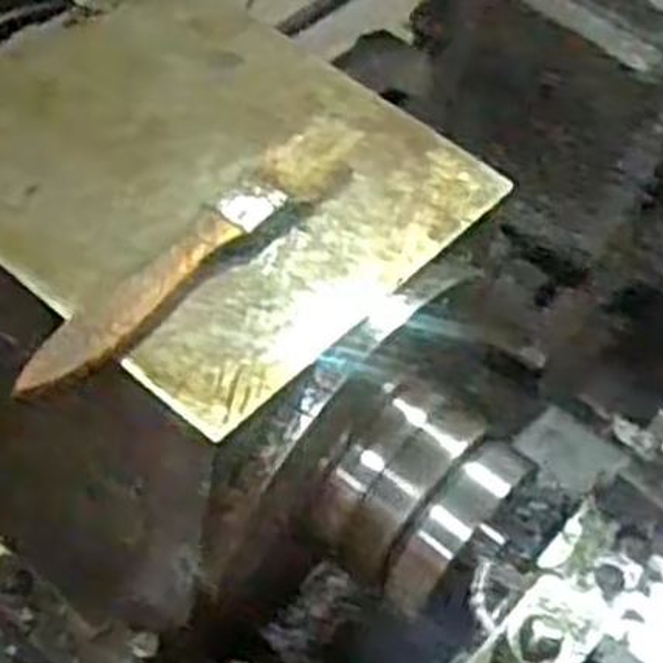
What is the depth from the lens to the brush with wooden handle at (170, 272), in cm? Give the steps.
Opposite edges: (38, 390), (346, 132)
Real size across the line of sight ≈ 12.7 cm
Apparent size = sqrt((346 - 38)^2 + (390 - 132)^2) = 402 px
Focal length ≈ 1210 px
Distance from the camera = focal length * real size / apparent size = 1210 * 12.7 / 402 = 38.2 cm
